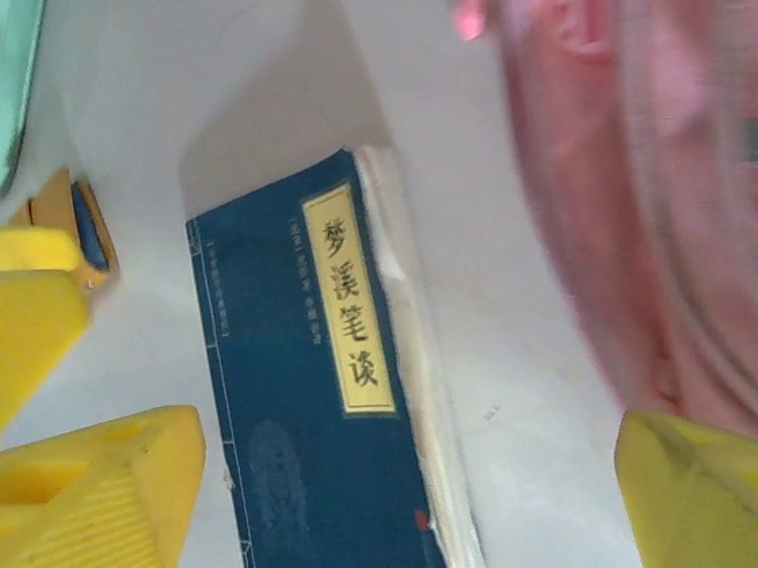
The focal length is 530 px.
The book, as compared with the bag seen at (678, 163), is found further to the left in the image.
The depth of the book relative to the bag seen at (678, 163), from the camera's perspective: farther.
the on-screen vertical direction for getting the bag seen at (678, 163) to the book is down
